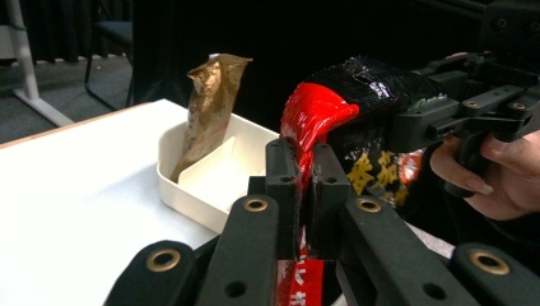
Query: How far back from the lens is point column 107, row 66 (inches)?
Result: 84.7 inches
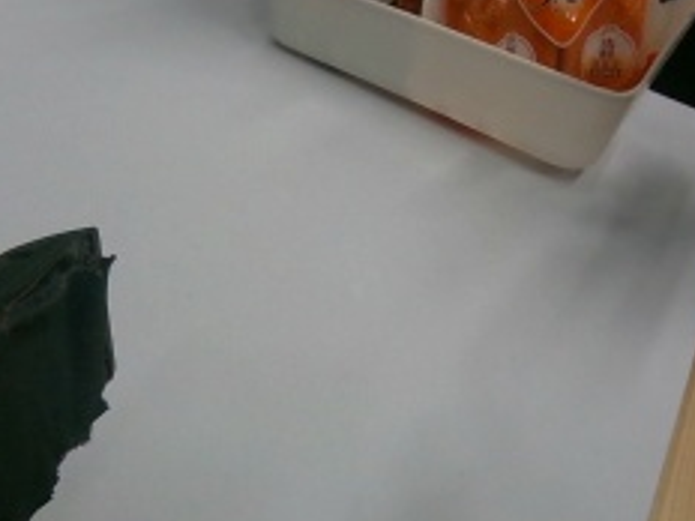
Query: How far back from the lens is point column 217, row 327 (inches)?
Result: 8.4 inches
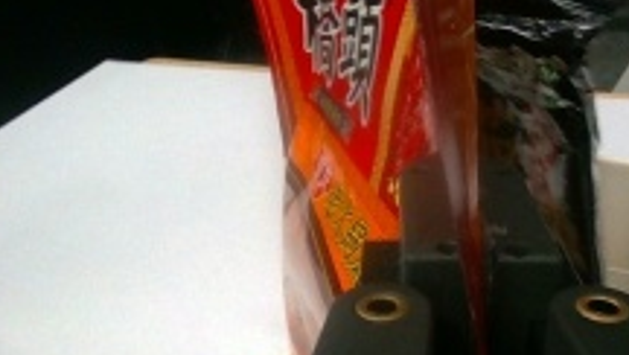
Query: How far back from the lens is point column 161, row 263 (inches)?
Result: 17.9 inches
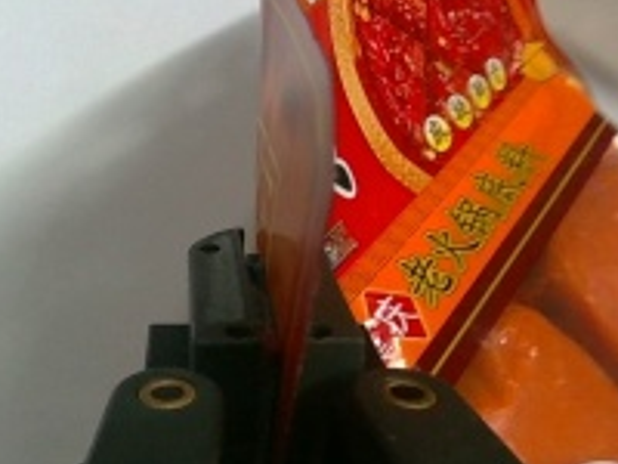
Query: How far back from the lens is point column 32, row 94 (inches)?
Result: 7.2 inches
